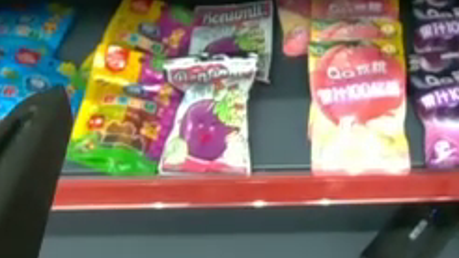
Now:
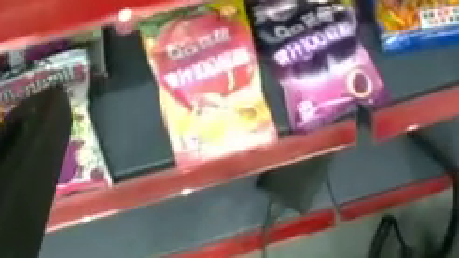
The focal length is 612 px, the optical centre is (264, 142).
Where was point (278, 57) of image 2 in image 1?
[425, 100]
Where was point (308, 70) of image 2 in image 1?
[451, 115]
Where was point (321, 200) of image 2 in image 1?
out of view
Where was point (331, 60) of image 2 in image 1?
out of view
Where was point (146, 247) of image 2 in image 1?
out of view
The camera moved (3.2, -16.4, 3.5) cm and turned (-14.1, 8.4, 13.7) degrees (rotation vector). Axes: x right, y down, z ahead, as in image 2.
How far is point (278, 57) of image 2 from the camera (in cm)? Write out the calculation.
Same point in image 1: (425, 100)
Lens distortion: small
Corrected for the turn = (425, 100) rotated by (14.1, -8.4, -13.7) degrees = (305, -81)
Parallax in y = -81 − 57 = -138 px
Pixels from centre = -81 − 142 = -223 px
Depth = (focal length × move down − pixels from centre × move ahead) ÷ parallax = (612 × (-16.4) − (-223) × 3.5) ÷ (-138) = (-10036.8 − (-780.5)) ÷ (-138) = -9256.3 ÷ (-138) = 67.1 cm
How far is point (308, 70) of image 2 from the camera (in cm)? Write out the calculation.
Same point in image 1: (451, 115)
Lens distortion: small
Corrected for the turn = (451, 115) rotated by (14.1, -8.4, -13.7) degrees = (334, -71)
Parallax in y = -71 − 70 = -141 px
Pixels from centre = -71 − 142 = -213 px
Depth = (focal length × move down − pixels from centre × move ahead) ÷ parallax = (612 × (-16.4) − (-213) × 3.5) ÷ (-141) = (-10036.8 − (-745.5)) ÷ (-141) = -9291.3 ÷ (-141) = 65.9 cm
